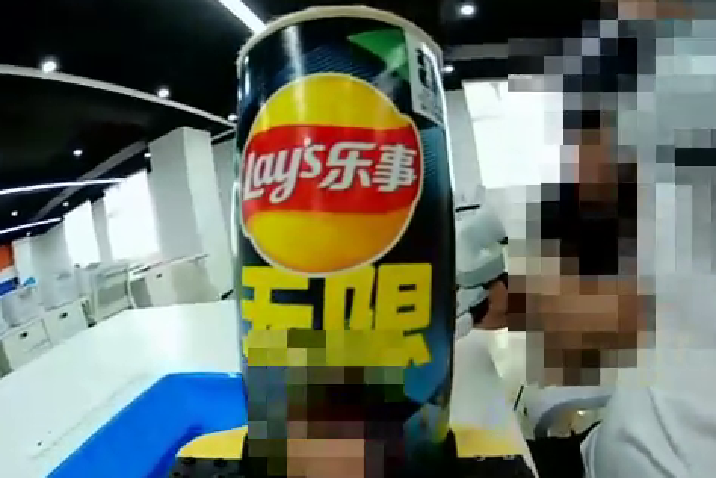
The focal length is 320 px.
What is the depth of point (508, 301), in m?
0.319
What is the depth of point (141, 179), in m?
4.397
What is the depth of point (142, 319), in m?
0.842
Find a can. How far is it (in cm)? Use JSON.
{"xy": [343, 235], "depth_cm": 6.8}
